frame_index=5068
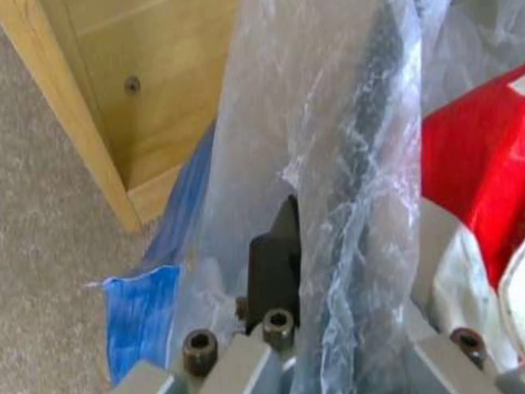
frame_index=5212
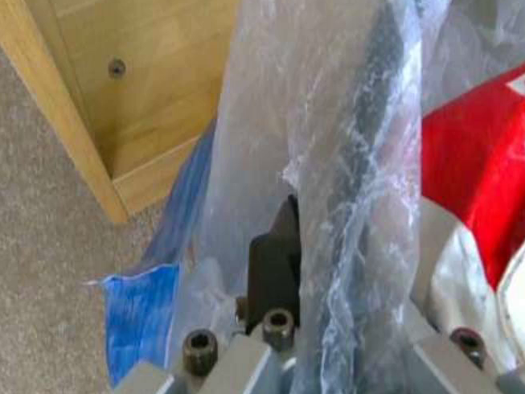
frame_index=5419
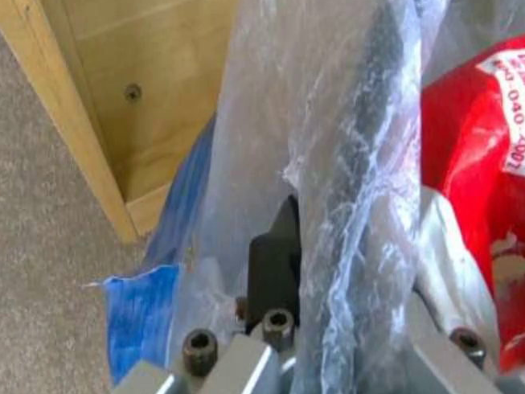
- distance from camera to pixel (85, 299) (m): 0.375
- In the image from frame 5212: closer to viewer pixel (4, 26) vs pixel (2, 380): pixel (4, 26)
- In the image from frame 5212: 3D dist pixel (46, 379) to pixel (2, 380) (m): 0.037
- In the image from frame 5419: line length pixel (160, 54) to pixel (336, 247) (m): 0.312
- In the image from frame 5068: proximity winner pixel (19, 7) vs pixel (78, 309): pixel (19, 7)
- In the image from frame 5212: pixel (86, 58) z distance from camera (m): 0.337
